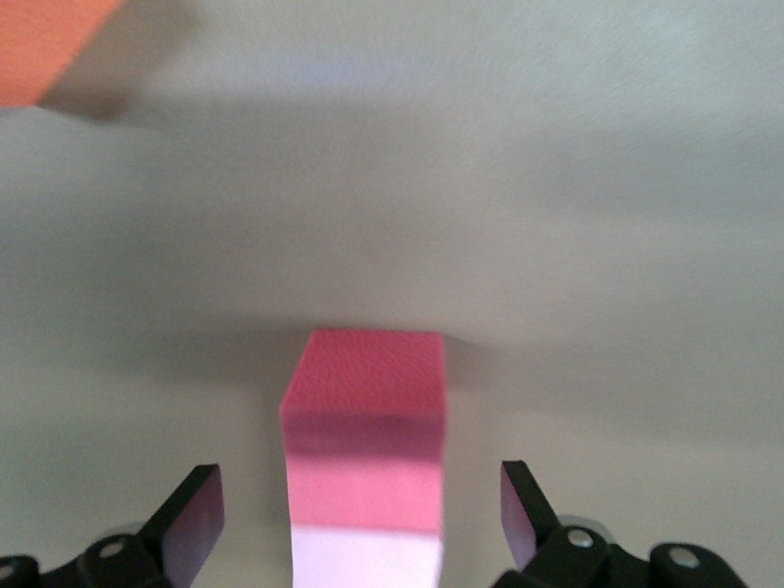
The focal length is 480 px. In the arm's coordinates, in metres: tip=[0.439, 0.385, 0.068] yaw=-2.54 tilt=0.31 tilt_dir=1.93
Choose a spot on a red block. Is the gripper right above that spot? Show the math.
Red block: pixel (364, 393)
Spot straight below the gripper: (363, 468)
Gap right in the picture ≈ 0.000 m
Gap up in the picture ≈ 0.023 m
Picture right, in the arm's axes = (cos(yaw), sin(yaw)) = (cos(-2.54), sin(-2.54)) = (-0.824, -0.566)
Picture up, in the arm's axes = (-sin(yaw), cos(yaw)) = (0.566, -0.824)
Move = gap right × picture right + gap up × picture up = 0.000 × (-0.824, -0.566) + 0.023 × (0.566, -0.824) = (0.013, -0.019) m
Goal = tip + move = (0.439, 0.385) + (0.013, -0.019) = (0.452, 0.366) m
Length of the move = √(0.013² + (-0.019)²) = 0.023 m
Lined up (within 0.02 m)? 0.023 ≥ 0.02, so no
